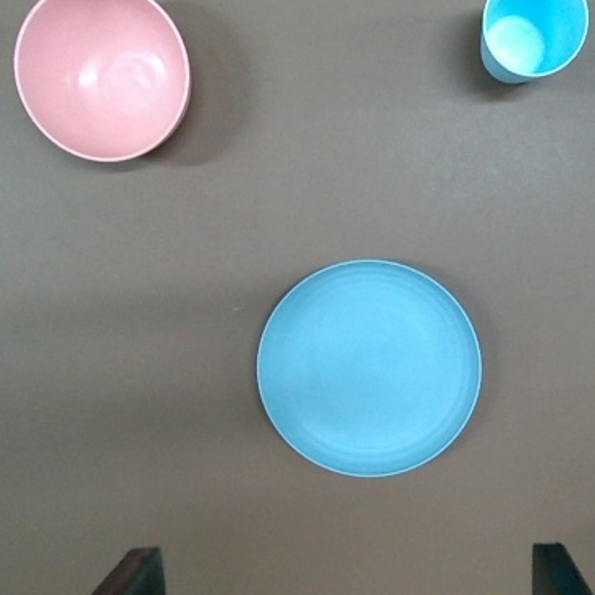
Query: Check whether the light blue plate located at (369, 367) sits less than 20 centimetres away from the jaw tips.
Result: No
